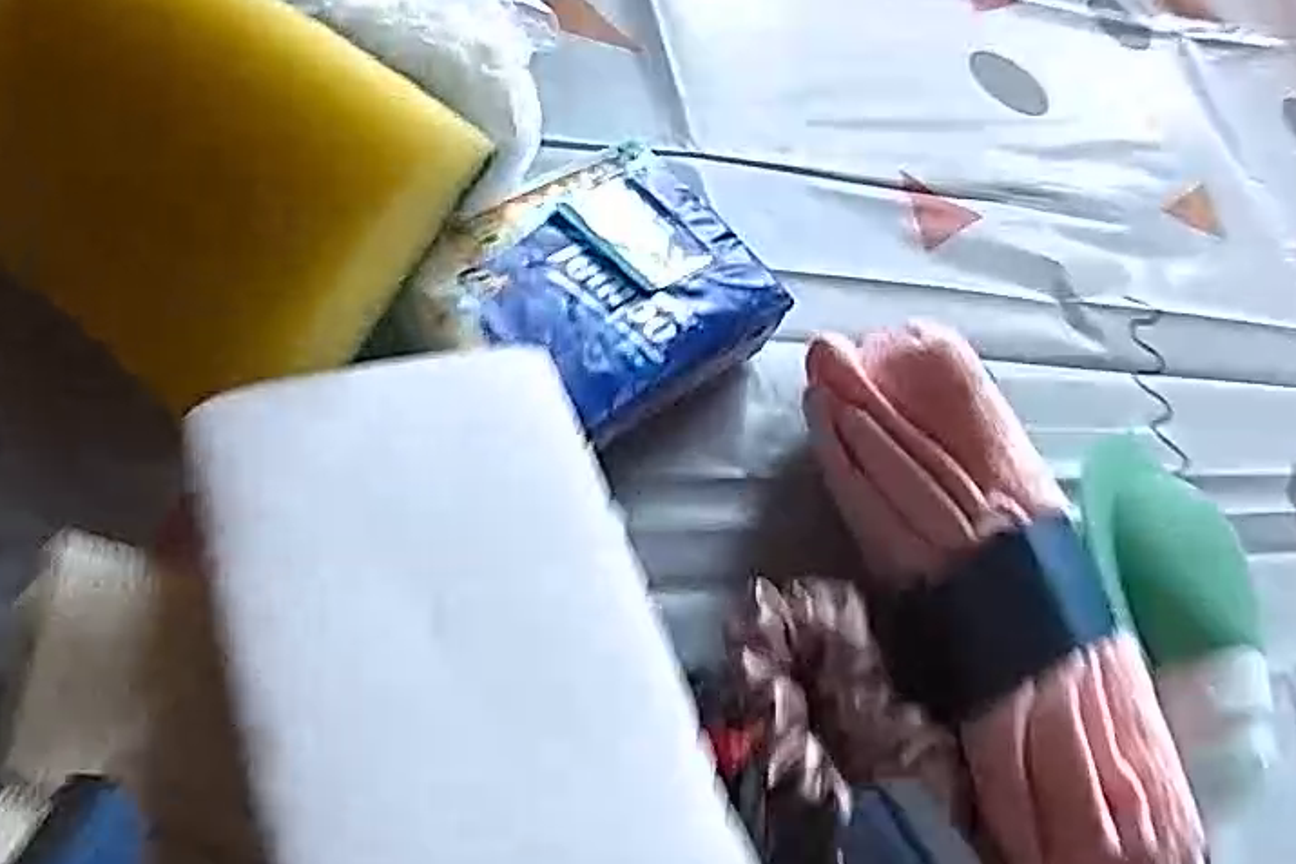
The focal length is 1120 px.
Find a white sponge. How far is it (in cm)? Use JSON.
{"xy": [472, 696], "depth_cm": 13.9}
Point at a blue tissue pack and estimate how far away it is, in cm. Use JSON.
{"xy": [635, 297], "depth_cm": 21.1}
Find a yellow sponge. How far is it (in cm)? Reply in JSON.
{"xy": [200, 180], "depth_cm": 17.6}
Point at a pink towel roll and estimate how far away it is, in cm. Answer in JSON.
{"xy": [1015, 651], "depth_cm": 18.3}
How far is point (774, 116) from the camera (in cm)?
28.6
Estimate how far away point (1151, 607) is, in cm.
20.1
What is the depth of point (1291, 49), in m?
0.370
